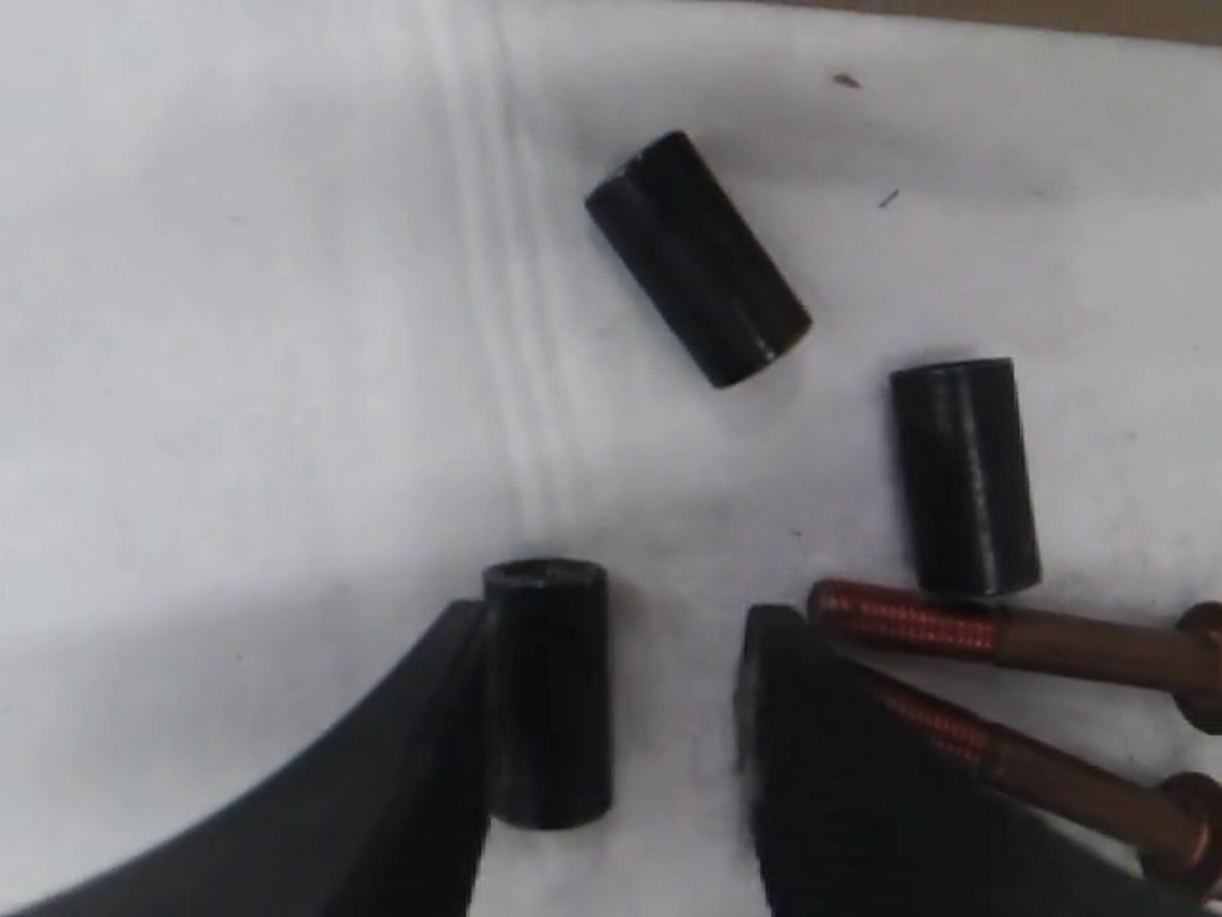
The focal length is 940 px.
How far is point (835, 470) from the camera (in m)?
0.151
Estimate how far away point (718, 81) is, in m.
0.146
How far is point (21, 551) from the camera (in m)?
0.133
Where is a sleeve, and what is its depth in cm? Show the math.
Position in the image: (548, 694)
Edge pixels: (544, 558), (552, 829)
Apparent span = √((552 − 544)² + (829 − 558)²) = 271 px
Real span ≈ 3.7 cm
Distance = focal length × real span / apparent span = 940 × 3.7 / 271 = 12.8 cm
